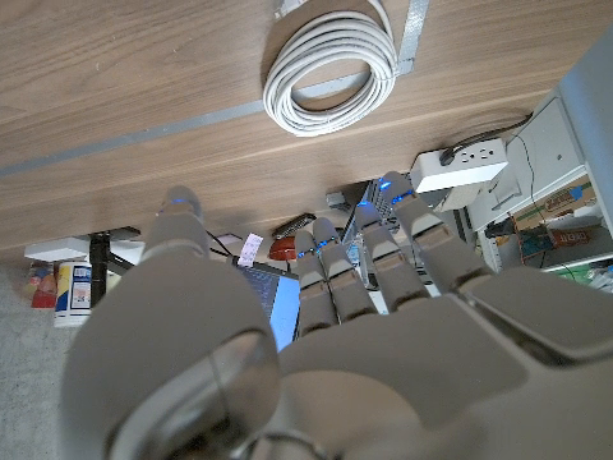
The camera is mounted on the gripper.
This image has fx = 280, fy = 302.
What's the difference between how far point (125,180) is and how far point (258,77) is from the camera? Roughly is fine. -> 149 mm
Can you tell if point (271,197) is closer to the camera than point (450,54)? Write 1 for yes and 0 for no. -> 0
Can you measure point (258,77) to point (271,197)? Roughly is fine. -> 314 mm
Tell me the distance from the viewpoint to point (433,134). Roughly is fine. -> 489 mm
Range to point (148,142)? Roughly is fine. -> 397 mm
